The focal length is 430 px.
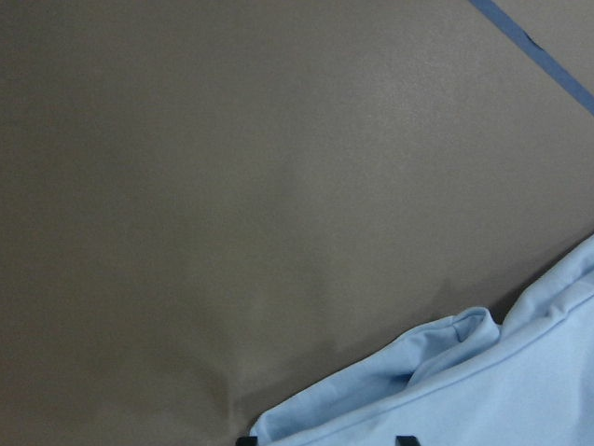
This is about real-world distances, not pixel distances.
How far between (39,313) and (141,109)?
86 mm

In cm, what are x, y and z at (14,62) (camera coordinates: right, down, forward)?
(-10.4, -5.9, 15.9)

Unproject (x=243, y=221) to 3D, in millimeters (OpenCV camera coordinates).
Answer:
(-22, -1, 182)

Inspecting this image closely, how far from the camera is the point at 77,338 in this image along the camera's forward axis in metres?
0.162

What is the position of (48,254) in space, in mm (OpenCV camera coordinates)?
(-92, 12, 160)

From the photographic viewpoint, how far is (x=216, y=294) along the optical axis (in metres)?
0.179

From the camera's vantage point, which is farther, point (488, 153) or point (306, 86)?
point (488, 153)

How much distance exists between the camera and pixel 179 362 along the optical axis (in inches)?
6.80

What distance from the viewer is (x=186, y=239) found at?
0.575 feet

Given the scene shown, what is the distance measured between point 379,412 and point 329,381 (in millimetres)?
27

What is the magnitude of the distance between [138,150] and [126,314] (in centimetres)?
6.4

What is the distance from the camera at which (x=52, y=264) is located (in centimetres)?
16.0

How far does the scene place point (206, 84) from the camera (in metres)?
0.181

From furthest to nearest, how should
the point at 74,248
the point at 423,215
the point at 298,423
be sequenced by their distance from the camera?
1. the point at 423,215
2. the point at 298,423
3. the point at 74,248

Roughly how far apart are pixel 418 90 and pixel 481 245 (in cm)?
8.4

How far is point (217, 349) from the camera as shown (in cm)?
17.8

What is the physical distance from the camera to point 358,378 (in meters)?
0.191

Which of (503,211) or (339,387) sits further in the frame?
(503,211)

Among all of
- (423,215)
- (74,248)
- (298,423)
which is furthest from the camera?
(423,215)

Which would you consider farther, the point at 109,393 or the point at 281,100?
the point at 281,100

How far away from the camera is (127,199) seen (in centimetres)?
16.9

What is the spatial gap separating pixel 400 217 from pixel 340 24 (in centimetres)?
9.4
